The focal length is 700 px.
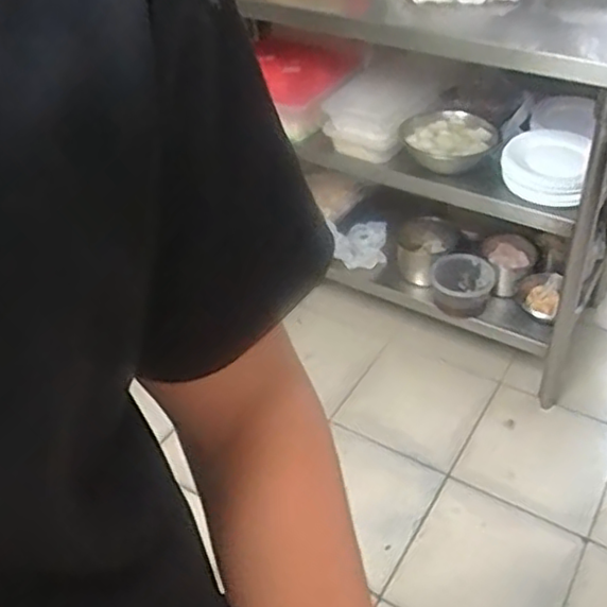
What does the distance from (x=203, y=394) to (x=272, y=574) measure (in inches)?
3.49

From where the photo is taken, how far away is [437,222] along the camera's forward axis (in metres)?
1.802

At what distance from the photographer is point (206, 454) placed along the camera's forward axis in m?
0.345

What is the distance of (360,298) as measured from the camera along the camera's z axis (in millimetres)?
1955

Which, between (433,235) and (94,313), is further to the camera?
(433,235)

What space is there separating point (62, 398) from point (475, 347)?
1722mm

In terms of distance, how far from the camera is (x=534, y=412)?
1673 mm

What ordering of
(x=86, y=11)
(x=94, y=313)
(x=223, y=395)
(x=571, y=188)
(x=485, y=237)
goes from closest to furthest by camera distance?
(x=86, y=11), (x=94, y=313), (x=223, y=395), (x=571, y=188), (x=485, y=237)

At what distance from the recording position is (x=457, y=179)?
1463 millimetres

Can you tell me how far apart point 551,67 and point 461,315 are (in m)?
0.667

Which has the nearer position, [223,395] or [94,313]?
[94,313]

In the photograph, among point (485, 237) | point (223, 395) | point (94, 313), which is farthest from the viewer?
point (485, 237)

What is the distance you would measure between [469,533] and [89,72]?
147.1 cm

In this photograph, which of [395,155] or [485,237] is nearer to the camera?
[395,155]

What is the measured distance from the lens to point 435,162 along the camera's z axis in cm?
149.4

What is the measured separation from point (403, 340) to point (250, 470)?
1577 millimetres

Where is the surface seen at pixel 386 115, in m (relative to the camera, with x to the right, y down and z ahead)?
(0.186, -0.420, 1.540)

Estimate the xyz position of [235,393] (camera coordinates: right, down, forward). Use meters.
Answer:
(-0.030, 0.040, 0.324)

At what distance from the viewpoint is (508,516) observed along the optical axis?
1486mm

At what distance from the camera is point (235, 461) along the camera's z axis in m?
0.335

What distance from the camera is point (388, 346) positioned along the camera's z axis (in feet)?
6.095

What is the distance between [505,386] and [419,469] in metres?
0.330

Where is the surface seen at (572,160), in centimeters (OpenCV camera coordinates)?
(54.9, -29.1, 138.7)
